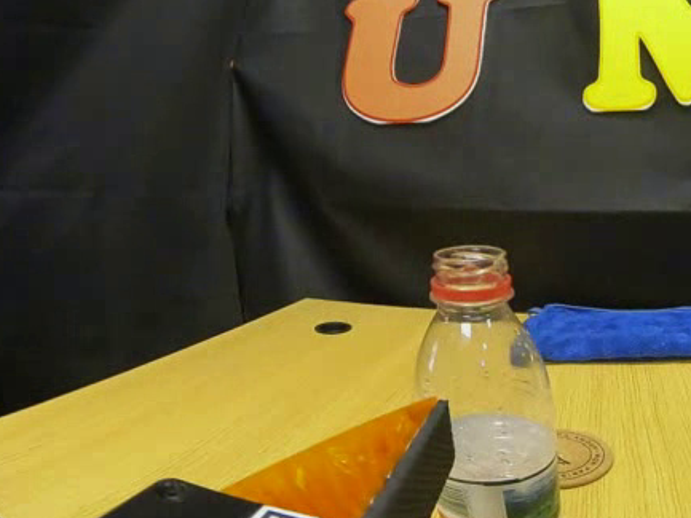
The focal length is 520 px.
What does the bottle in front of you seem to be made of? The bottle seems to be made of clear plastic.
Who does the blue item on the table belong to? I can't tell from the photo.
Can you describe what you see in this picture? I see an open, clear bottle partly filled with liquid on a light wooden table, with a round brown coaster and a blue fabric item behind it, my orange and black gripper in the foreground, and a black cloth backdrop with orange and yellow letters.
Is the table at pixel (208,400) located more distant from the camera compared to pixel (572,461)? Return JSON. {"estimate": true}
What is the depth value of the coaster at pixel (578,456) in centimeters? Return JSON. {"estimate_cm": 32.7}
